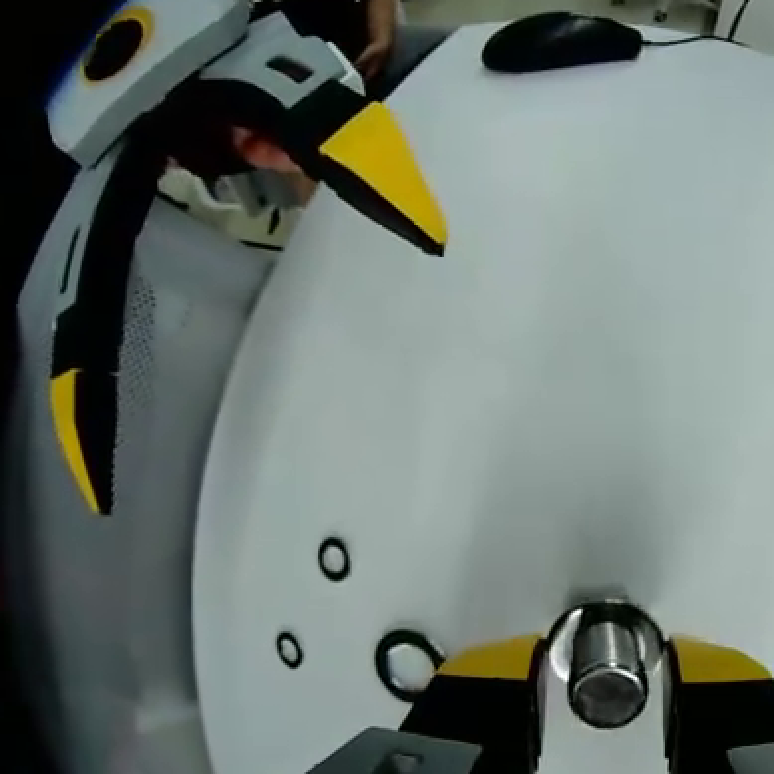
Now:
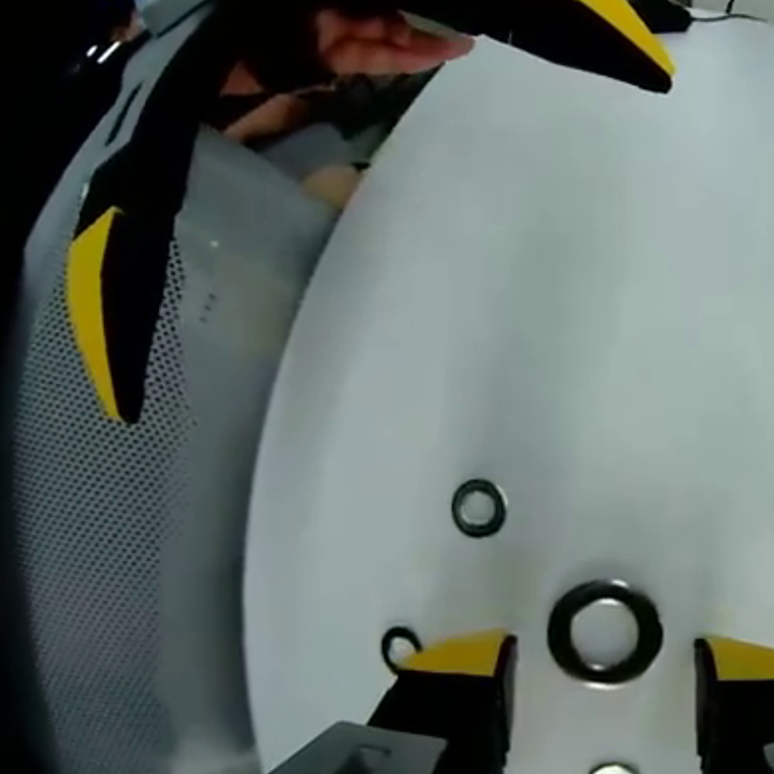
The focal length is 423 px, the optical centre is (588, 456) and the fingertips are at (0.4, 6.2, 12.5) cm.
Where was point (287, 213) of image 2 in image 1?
[221, 272]
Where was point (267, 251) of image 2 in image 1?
[206, 301]
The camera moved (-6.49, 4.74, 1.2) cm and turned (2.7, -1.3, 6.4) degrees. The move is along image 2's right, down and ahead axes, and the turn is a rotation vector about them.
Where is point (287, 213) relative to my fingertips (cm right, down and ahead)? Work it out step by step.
In image 1: (221, 272)
Lens distortion: too large to triangulate
Estimated depth ≈ 14.4 cm
Right of the camera ≈ -14.9 cm
Down from the camera ≈ -12.1 cm
Offset = (right, down, depth) - fingertips = (-14.9, -12.1, 14.4) - (0.4, 6.2, 12.5) = (-15.3, -18.3, 1.9) cm
Between the fingers? no
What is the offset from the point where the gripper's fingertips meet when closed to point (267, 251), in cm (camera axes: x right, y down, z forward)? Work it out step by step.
In image 1: (206, 301)
Lens distortion: too large to triangulate
Estimated depth ≈ 14.1 cm
Right of the camera ≈ -15.4 cm
Down from the camera ≈ -9.8 cm
Offset = (right, down, depth) - fingertips = (-15.4, -9.8, 14.1) - (0.4, 6.2, 12.5) = (-15.8, -16.0, 1.6) cm
Between the fingers? no
